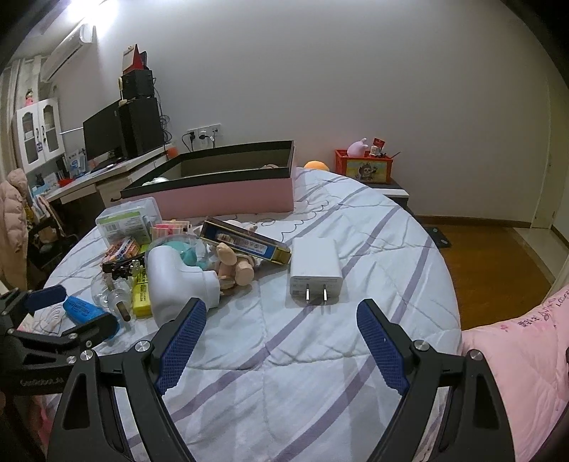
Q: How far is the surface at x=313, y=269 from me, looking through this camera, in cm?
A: 16
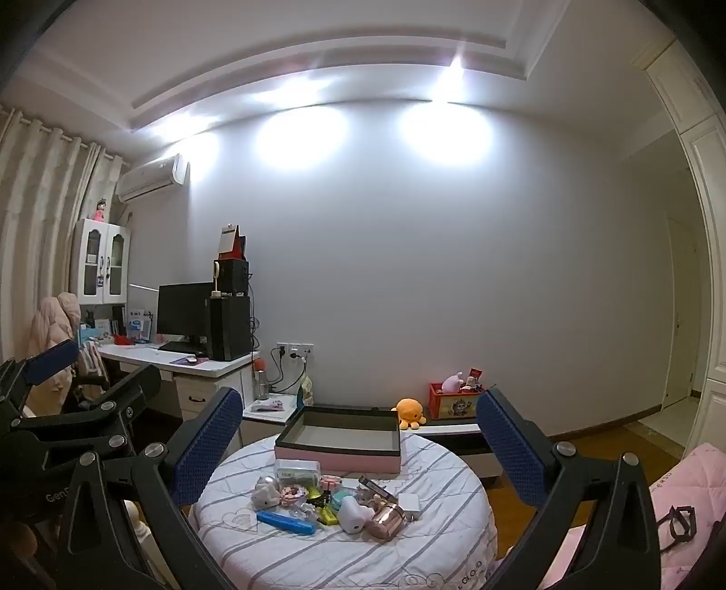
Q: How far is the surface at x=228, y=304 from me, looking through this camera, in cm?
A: 143
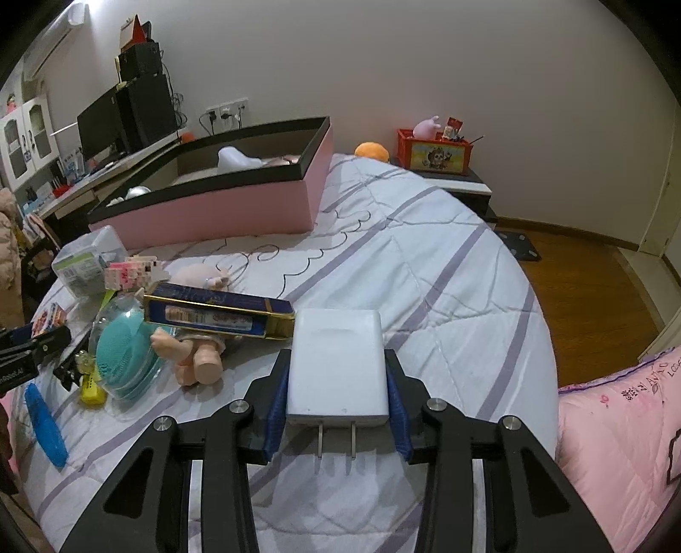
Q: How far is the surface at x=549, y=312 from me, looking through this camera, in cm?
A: 93
